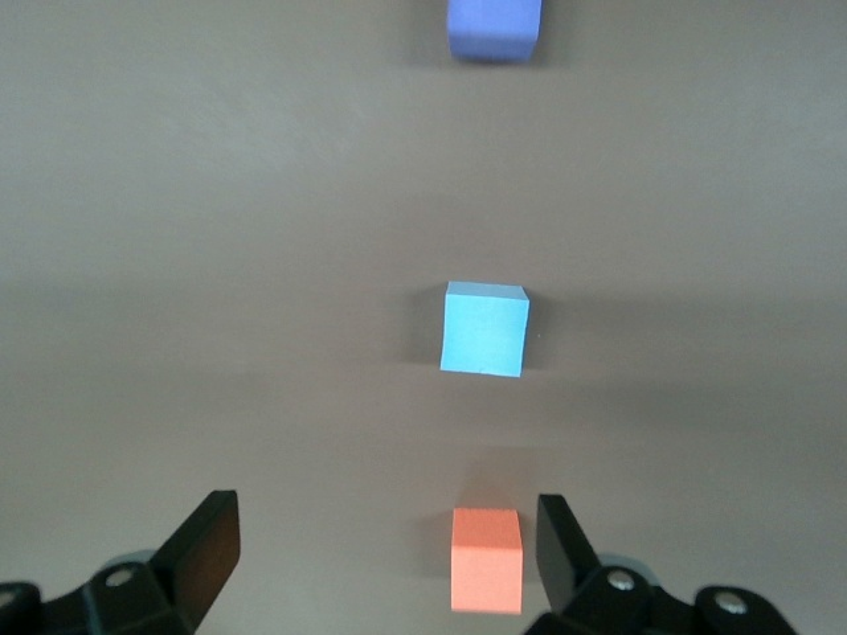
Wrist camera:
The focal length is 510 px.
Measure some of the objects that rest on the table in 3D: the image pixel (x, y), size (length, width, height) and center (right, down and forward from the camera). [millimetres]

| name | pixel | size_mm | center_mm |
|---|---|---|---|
| light blue cube | [485, 324] | [63, 61, 61] | [47, 4, 409] |

